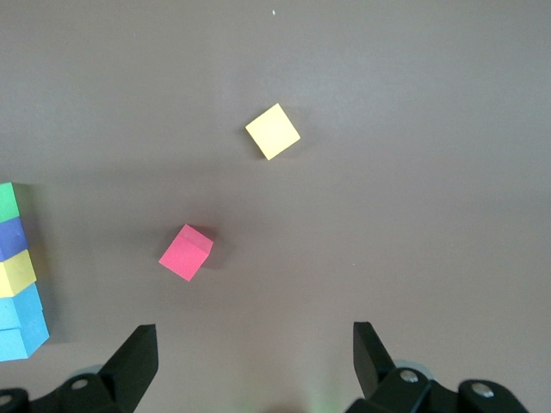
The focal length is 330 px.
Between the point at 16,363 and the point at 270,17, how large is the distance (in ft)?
2.60

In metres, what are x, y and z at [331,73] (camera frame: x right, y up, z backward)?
(0.088, 0.220, -0.544)

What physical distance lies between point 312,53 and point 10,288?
629 mm

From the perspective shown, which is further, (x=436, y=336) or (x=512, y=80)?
(x=436, y=336)

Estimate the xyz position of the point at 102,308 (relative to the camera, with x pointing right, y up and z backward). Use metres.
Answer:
(-0.331, -0.191, -0.626)

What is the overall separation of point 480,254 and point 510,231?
68mm

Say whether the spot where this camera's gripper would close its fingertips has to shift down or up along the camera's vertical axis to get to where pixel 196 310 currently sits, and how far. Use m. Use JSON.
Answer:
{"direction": "down", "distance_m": 0.136}

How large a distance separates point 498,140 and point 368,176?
238 mm

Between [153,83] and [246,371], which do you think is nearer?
[153,83]

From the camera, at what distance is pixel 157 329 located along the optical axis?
2.105ft

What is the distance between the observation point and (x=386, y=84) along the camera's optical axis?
0.55 metres

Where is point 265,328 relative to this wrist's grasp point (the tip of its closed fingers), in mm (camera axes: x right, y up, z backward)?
(-13, -176, -488)

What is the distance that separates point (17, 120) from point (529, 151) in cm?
87.5

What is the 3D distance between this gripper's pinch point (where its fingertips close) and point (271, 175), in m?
0.43

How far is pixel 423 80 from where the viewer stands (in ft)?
1.81

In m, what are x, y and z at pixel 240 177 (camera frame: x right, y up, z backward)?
(-0.064, 0.052, -0.578)

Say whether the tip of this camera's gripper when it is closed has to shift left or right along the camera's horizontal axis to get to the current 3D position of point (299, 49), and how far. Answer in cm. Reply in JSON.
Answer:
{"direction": "right", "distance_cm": 4.6}

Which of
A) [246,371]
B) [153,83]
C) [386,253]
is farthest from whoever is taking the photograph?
[246,371]

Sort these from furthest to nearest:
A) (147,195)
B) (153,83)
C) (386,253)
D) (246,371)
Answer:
(246,371), (386,253), (147,195), (153,83)

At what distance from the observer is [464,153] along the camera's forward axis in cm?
58.5

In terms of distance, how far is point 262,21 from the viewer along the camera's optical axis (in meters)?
0.52

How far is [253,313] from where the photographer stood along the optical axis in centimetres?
64.3

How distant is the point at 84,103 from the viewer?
537 millimetres

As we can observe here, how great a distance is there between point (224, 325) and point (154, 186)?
0.974 ft

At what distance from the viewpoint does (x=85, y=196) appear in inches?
22.58

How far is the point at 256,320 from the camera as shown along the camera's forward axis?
64.6 centimetres

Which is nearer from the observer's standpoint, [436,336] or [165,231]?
[165,231]
